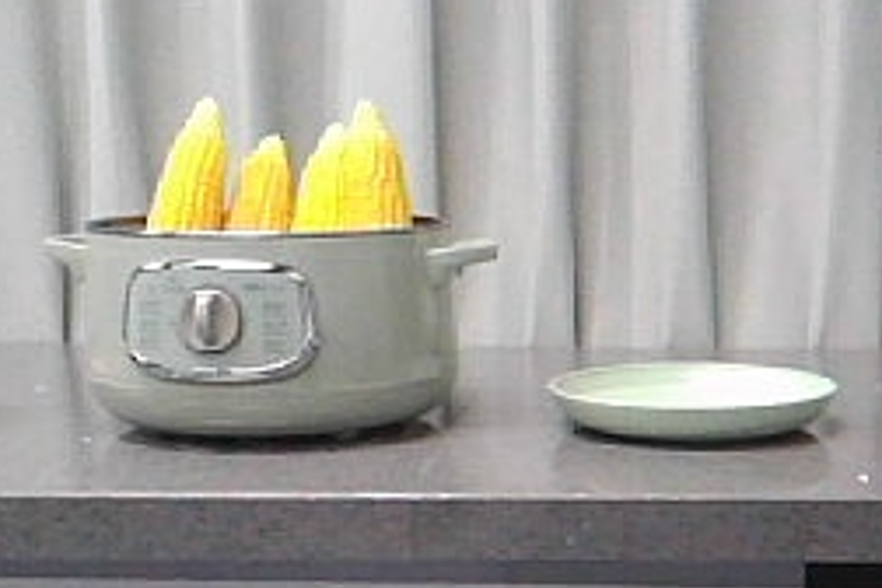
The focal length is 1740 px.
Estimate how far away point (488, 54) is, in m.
1.537
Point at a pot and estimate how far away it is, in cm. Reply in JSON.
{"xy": [225, 330], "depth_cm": 104.6}
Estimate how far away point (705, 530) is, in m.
0.975
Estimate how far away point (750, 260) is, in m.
1.579
